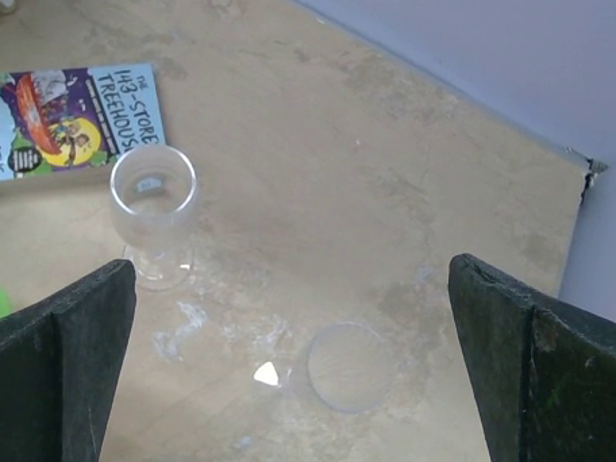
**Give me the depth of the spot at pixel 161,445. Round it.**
47cm

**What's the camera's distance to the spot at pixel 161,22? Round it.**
63cm

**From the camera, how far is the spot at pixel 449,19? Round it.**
65cm

